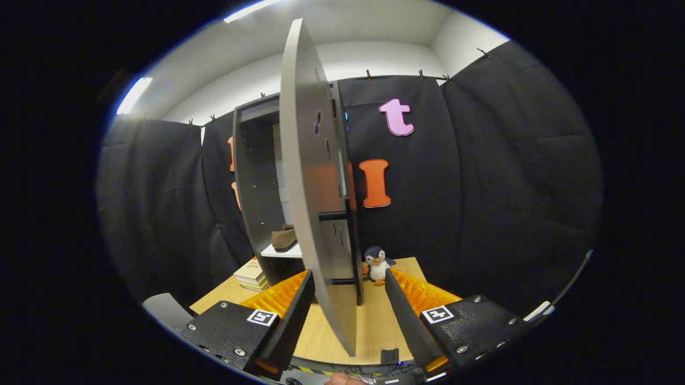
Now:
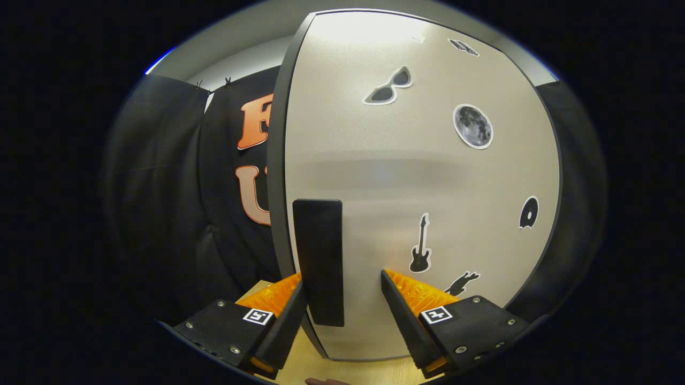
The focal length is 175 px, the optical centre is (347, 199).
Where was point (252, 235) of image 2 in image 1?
hidden
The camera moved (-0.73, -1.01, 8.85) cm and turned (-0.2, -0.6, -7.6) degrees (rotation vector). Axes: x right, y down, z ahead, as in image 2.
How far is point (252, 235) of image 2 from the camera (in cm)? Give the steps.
Match in image 1: hidden, so can't triangulate
Depth ~ 73.4 cm
